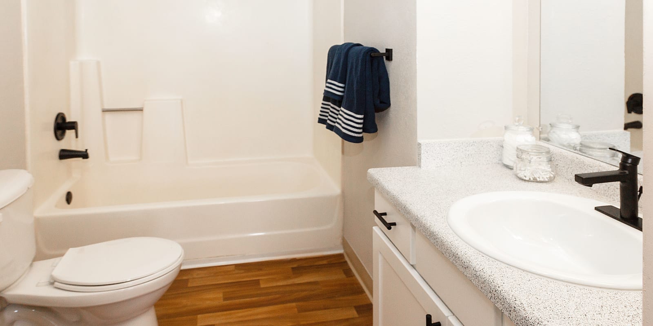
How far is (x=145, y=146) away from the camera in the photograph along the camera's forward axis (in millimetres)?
3330

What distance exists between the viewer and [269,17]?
3.46m

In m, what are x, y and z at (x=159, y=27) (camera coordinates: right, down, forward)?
(-1.06, -0.86, 3.30)

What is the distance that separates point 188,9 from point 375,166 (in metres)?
1.86

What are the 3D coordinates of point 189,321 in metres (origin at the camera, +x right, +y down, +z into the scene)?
(-0.60, 0.69, 2.26)

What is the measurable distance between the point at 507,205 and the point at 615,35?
52 cm

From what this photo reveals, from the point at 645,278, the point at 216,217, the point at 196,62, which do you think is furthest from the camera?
the point at 196,62

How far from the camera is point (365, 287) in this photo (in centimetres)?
250

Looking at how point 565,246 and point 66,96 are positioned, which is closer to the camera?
point 565,246

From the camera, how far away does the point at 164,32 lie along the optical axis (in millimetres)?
3314

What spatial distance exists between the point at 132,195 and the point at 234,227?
0.90m

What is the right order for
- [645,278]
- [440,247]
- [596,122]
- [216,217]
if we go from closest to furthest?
1. [645,278]
2. [440,247]
3. [596,122]
4. [216,217]

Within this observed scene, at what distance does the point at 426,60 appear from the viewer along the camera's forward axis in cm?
165

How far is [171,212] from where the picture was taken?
107 inches

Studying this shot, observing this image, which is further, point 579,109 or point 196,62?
point 196,62

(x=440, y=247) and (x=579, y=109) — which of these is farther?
(x=579, y=109)

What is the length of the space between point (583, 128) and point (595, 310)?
2.89ft

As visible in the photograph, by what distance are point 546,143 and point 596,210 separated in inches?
20.2

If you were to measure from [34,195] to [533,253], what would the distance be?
2379 millimetres

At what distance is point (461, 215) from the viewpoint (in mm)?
1139

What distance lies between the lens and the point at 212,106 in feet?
11.3

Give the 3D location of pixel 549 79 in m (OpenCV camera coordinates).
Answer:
(0.69, -0.26, 1.60)

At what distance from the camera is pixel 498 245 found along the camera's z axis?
46.3 inches
